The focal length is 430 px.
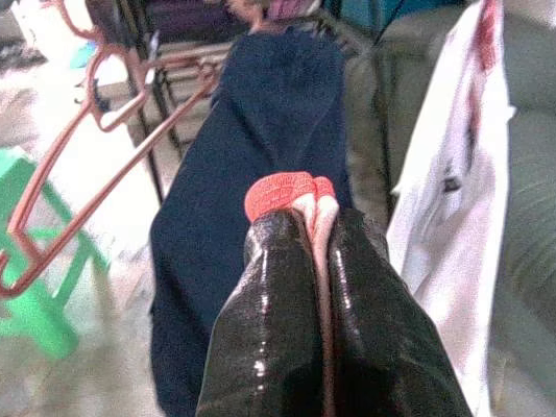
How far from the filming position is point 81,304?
3.778ft

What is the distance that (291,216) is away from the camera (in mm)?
84

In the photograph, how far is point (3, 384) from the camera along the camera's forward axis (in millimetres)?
980

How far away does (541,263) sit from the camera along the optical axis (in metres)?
0.680

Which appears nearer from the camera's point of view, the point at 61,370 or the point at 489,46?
the point at 489,46

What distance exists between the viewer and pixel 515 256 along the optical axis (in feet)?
2.398

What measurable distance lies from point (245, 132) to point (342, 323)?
0.312m

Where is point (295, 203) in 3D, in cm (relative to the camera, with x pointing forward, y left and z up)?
(9.2, -0.4, 0.1)

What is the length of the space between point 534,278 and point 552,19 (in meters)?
0.598

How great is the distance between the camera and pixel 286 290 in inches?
2.55

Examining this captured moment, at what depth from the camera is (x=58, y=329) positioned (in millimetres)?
1007

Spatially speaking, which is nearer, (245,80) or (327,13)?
(245,80)

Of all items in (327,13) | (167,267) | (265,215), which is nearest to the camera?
(265,215)

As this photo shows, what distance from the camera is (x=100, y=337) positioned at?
106.2cm

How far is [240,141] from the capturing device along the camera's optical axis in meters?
0.357

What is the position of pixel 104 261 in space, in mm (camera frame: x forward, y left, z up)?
(1275, 519, -158)

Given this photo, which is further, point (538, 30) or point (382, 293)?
point (538, 30)

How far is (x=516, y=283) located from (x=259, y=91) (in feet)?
2.040

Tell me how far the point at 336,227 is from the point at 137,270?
124.3 cm

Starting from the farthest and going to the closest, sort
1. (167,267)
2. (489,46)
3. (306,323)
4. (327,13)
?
(327,13)
(489,46)
(167,267)
(306,323)

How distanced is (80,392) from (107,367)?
0.240ft

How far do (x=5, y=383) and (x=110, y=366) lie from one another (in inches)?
9.38

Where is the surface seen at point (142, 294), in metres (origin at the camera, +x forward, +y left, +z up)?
(1.163, 0.371, -0.235)
